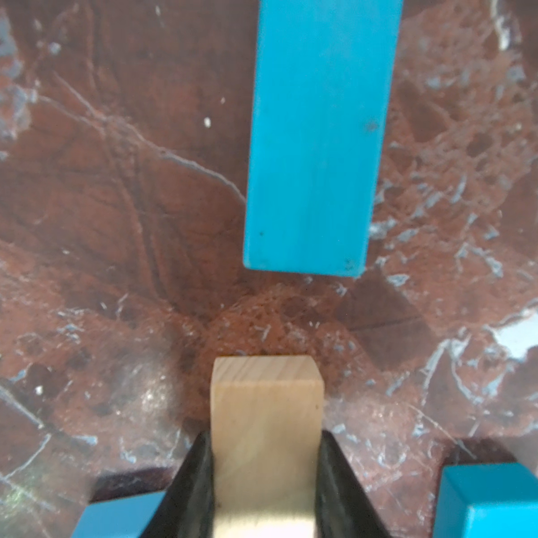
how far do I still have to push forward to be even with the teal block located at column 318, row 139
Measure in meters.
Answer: 0.009 m.
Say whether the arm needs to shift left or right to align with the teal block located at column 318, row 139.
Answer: Right.
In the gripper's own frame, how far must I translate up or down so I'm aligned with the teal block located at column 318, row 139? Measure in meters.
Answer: 0.082 m up.
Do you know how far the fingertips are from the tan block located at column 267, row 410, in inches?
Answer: 0.9 in.
